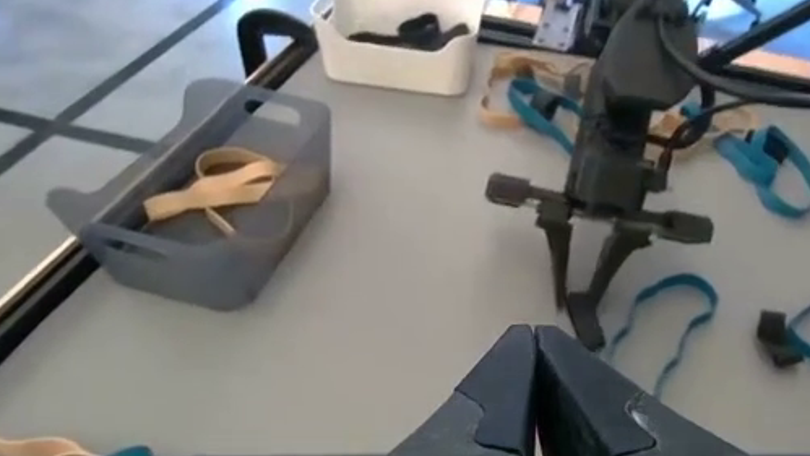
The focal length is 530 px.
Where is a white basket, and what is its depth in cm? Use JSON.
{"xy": [369, 2], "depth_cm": 70.8}
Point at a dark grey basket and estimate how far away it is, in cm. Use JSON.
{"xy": [171, 257], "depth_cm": 35.8}
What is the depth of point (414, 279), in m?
0.44
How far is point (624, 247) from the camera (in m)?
0.41
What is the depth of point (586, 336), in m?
0.41
